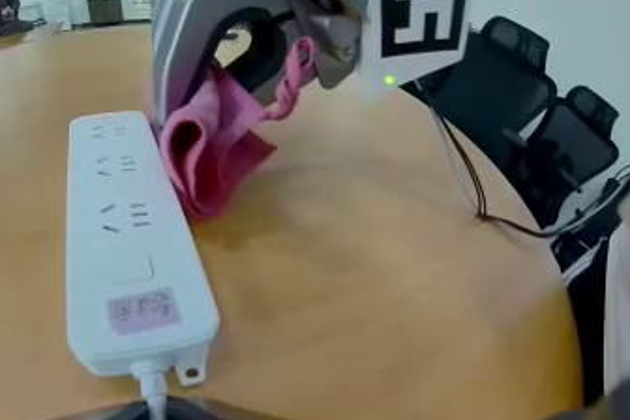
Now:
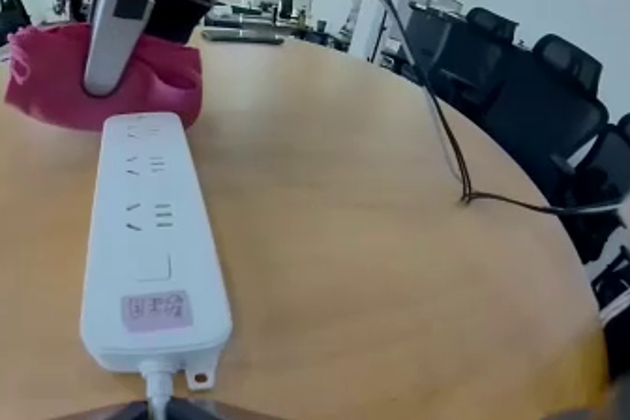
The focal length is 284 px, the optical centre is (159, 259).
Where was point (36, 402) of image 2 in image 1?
[27, 417]
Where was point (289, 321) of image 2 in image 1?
[273, 311]
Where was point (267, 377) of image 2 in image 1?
[257, 368]
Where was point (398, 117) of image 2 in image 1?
[359, 107]
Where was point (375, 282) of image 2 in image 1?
[351, 267]
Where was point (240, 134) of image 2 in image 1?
hidden
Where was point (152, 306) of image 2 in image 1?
[139, 307]
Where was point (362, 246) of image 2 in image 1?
[335, 233]
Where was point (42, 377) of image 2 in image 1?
[30, 391]
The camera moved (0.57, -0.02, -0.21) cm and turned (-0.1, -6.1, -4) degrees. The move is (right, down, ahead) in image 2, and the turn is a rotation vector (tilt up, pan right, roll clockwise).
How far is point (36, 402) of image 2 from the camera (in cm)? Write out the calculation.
Match in image 1: (27, 417)
Lens distortion: too large to triangulate
Estimated depth: about 11.7 cm
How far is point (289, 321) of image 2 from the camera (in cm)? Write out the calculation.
Match in image 1: (273, 311)
Lens distortion: too large to triangulate
Estimated depth: about 14.0 cm
